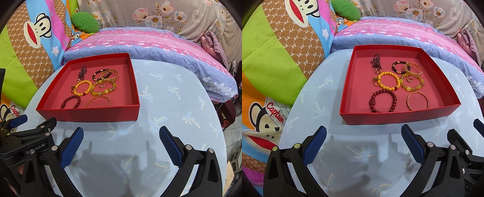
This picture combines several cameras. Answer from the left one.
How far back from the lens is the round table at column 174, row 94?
22.7 centimetres
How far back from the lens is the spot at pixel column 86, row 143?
16.0 centimetres
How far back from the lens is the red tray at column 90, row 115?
16.6 centimetres
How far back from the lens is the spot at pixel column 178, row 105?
20.2 centimetres
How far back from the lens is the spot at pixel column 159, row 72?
29.6 centimetres
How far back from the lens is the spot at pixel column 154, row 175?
11.5 centimetres
